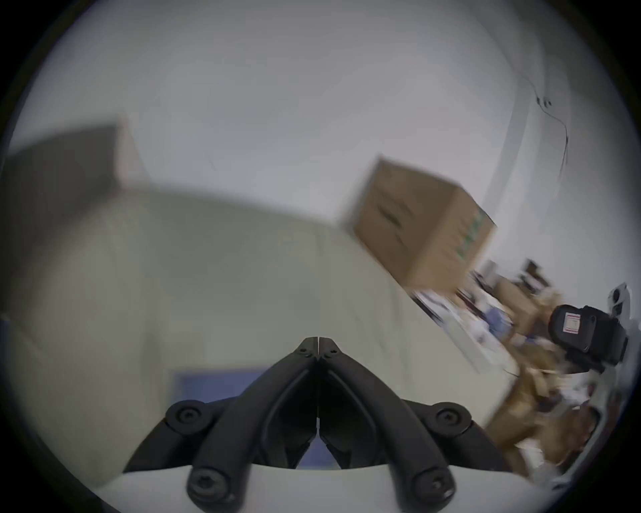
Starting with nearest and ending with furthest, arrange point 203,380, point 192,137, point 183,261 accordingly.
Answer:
point 203,380 → point 183,261 → point 192,137

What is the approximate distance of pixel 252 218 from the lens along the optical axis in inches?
35.88

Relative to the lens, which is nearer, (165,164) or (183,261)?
(183,261)

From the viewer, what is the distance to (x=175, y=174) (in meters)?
0.769

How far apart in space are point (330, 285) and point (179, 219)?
67.5cm

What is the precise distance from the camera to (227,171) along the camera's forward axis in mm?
861

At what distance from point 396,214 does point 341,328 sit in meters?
0.688

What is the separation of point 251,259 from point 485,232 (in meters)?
1.120

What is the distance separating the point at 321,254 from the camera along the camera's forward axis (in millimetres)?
834

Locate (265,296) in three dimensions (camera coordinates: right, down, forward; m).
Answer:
(-0.148, 0.105, 0.483)

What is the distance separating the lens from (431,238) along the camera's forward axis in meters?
0.702

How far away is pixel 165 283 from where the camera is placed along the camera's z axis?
36.9cm

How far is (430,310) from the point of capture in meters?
0.704

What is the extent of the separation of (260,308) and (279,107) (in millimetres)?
939

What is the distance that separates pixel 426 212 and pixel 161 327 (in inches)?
38.27

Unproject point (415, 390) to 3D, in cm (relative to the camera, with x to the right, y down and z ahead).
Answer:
(23.2, 32.6, 35.1)

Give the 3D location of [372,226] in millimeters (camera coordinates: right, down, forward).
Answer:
(308, -180, 1090)

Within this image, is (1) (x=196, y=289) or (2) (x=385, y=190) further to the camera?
(2) (x=385, y=190)

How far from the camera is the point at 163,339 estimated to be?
0.261 m

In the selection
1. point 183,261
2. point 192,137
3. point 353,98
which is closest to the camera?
point 183,261

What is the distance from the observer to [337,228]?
3.955ft

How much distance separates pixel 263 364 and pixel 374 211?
1.010 meters

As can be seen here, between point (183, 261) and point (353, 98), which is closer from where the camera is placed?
point (183, 261)
